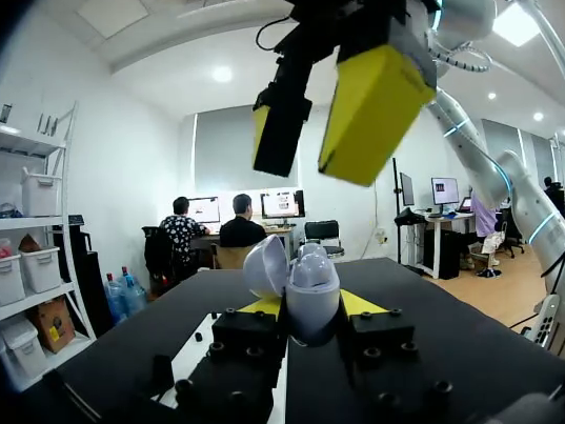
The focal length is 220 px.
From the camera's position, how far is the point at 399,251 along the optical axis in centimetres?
240.3

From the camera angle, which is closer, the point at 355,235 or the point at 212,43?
the point at 212,43

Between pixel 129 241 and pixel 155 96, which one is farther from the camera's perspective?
pixel 155 96

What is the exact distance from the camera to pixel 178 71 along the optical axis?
185.4cm

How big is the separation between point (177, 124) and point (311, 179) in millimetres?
2309

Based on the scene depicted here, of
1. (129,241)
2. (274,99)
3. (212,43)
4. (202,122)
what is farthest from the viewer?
(202,122)

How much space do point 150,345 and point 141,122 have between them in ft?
9.287

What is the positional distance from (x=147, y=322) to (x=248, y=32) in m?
2.076

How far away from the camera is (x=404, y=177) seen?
6.854 feet

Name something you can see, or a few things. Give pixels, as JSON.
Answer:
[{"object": "case", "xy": [309, 290]}, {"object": "lid", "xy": [262, 265]}]

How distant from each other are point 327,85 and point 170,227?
2499 millimetres

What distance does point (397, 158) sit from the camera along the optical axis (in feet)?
8.853

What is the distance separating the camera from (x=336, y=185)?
9.500 feet

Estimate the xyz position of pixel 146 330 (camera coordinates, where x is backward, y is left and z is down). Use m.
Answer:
(-0.310, 0.259, 0.216)

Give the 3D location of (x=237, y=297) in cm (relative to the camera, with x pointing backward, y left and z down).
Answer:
(-49.4, 11.2, 20.1)

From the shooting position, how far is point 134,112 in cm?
204.0

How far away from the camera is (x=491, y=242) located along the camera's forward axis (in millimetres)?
1480

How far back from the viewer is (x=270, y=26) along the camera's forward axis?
1388mm
